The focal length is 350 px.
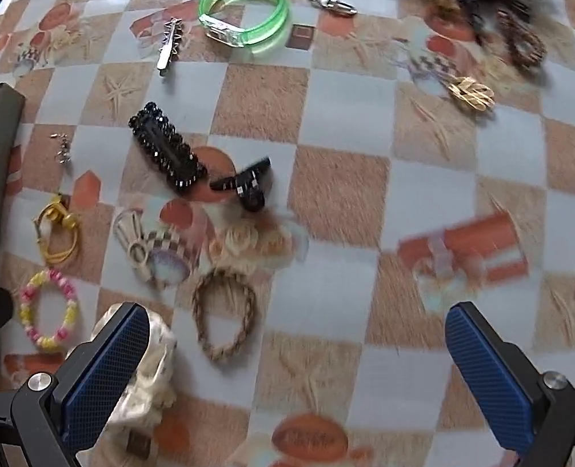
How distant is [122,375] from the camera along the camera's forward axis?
0.096 meters

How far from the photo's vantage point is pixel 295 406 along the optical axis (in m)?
0.224

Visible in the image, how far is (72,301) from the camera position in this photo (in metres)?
0.242

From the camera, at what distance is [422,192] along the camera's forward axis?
0.757 feet

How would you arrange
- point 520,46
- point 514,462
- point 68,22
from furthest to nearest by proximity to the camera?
point 68,22
point 520,46
point 514,462

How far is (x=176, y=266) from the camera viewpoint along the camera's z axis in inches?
9.51

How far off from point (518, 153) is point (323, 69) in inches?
6.57

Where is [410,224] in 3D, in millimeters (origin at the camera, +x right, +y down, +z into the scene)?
(84, -5, 229)

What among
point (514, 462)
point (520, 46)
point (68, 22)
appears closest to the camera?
point (514, 462)

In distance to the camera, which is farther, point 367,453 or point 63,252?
point 63,252

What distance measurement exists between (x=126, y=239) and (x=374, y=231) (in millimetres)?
179

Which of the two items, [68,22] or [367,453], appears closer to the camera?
[367,453]

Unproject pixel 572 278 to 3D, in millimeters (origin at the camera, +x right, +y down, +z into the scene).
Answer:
(225, 41, 210)

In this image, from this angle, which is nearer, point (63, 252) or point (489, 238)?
point (489, 238)

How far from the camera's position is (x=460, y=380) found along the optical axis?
0.214 m

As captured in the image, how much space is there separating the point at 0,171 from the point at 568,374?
53.8 centimetres

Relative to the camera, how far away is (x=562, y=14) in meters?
0.230

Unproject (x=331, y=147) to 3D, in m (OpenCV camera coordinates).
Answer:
(0.031, -0.060, 0.240)

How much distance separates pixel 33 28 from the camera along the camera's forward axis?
0.292 metres

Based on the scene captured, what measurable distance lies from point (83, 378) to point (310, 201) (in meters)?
0.186

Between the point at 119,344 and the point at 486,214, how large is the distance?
0.778ft

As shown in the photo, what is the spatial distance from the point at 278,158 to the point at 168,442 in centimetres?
23.2

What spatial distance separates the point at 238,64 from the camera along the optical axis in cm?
25.5
